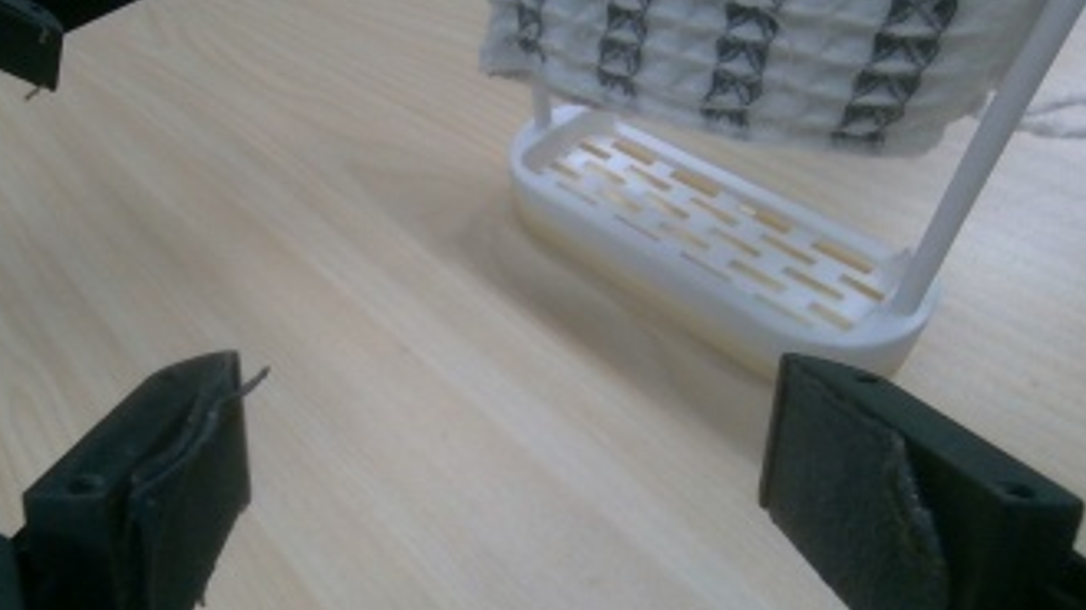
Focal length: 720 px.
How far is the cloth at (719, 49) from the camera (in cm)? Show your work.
Real size ≈ 14.0 cm
Edge pixels: (483, 49), (1015, 49)
Apparent size = 1015 − 483 = 532 px
Distance from the camera = focal length × real size ÷ apparent size = 720 × 14.0 ÷ 532 = 18.9 cm
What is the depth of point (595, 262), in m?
0.275
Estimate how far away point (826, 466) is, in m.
0.086
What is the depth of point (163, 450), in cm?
7.3
